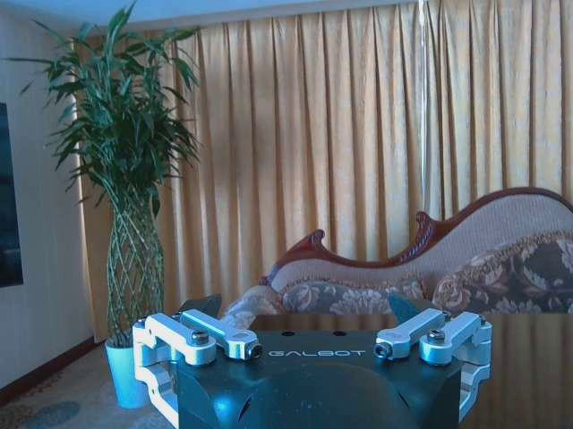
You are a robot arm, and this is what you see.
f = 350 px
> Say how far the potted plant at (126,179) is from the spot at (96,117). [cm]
34.2 centimetres
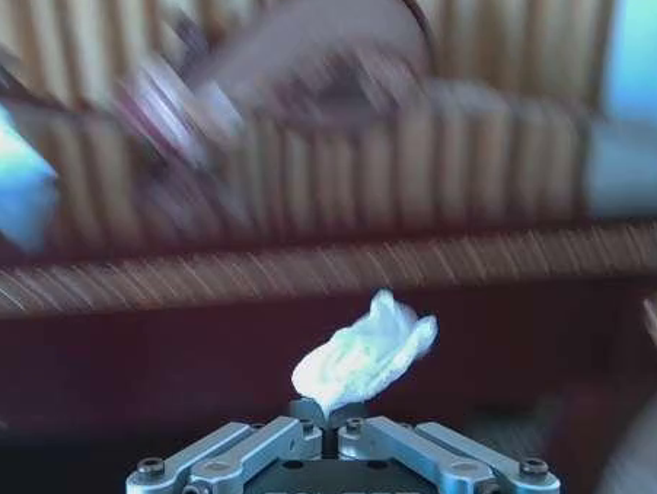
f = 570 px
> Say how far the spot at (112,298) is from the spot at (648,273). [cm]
35.8 centimetres
